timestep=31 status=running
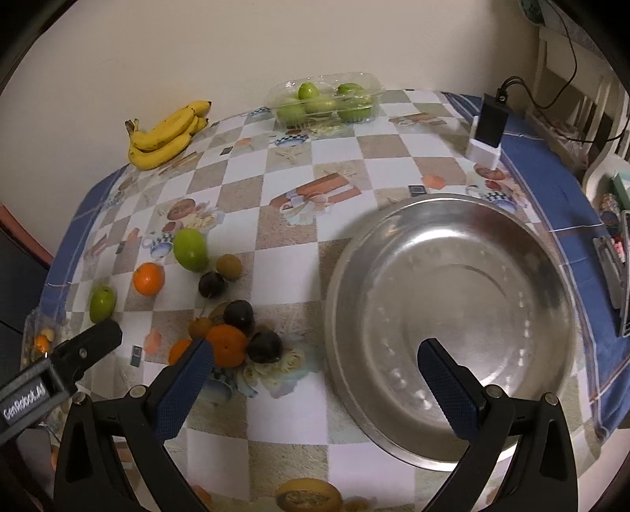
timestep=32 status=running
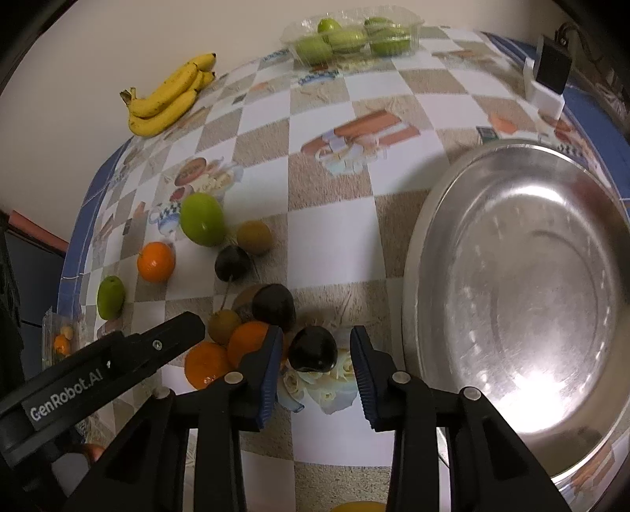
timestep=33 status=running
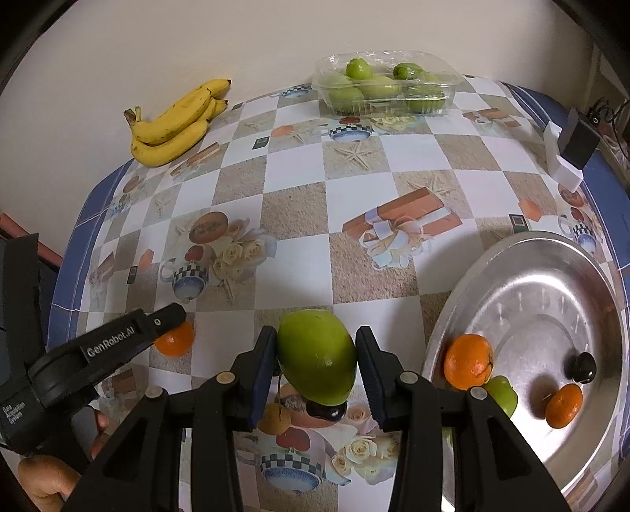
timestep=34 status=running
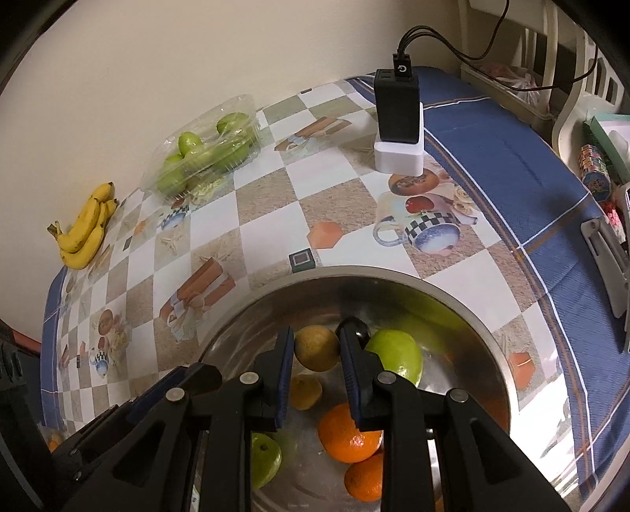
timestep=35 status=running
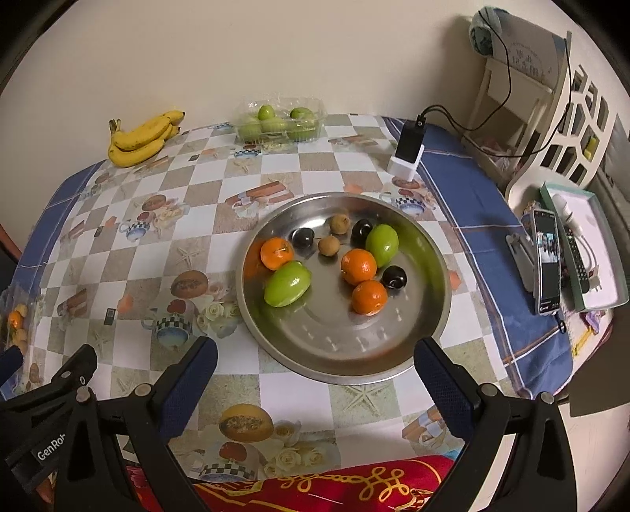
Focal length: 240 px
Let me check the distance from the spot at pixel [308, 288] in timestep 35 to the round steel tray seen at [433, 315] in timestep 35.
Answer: approx. 141 mm
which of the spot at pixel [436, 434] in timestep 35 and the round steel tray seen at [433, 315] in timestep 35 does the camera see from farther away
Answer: the round steel tray seen at [433, 315] in timestep 35
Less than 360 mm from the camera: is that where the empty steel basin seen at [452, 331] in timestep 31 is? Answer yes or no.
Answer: yes
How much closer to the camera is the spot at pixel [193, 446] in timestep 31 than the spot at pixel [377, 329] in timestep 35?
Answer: 88 mm
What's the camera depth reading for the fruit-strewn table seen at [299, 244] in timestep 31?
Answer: approx. 238 mm
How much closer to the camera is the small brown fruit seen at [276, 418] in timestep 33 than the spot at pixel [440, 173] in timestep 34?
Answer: 62 mm
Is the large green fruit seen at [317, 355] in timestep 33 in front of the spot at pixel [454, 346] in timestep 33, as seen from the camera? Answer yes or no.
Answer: yes
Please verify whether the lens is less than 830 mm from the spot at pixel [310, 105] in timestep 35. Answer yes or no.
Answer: yes
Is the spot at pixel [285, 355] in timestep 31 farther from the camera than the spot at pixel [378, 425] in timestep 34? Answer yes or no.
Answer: yes
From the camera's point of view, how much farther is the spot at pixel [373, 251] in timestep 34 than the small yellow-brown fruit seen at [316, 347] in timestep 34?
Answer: approx. 72 mm
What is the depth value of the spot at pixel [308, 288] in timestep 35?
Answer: approx. 268 mm
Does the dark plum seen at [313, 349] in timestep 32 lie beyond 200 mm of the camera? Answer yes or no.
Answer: no
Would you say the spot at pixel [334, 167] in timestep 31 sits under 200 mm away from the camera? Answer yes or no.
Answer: no
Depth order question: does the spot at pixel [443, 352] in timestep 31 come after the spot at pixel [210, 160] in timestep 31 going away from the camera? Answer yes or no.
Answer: no
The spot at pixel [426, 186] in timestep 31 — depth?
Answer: approx. 244 mm
